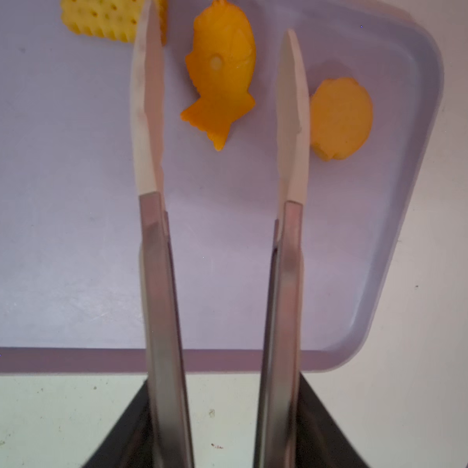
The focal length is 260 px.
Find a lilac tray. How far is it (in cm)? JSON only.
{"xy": [2, 207], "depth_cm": 14.7}
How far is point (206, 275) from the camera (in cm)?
18.1
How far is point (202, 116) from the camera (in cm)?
14.7
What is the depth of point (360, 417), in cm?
25.3
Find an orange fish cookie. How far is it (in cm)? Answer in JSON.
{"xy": [220, 61], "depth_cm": 13.3}
